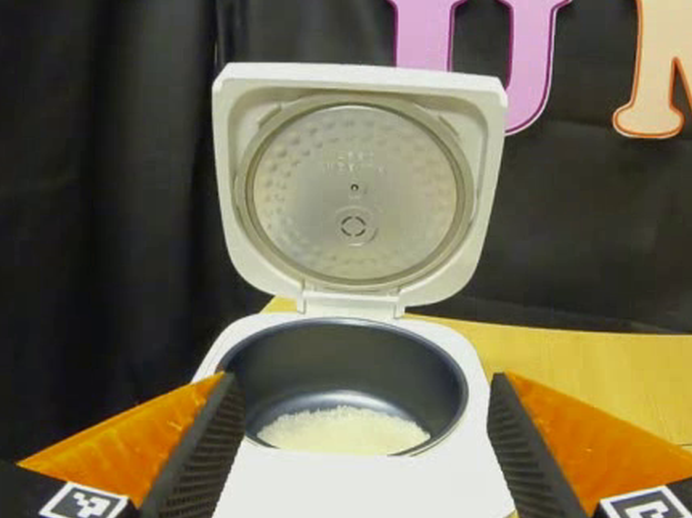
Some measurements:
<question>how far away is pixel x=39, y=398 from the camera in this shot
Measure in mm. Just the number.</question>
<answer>662</answer>
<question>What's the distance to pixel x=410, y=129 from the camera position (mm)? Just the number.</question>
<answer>359</answer>
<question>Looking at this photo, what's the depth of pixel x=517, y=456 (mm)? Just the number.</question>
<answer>117</answer>
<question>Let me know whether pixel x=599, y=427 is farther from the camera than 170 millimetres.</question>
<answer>No.</answer>
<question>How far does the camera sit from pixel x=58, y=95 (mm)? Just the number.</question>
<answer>575</answer>
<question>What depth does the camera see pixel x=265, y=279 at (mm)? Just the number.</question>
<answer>454</answer>
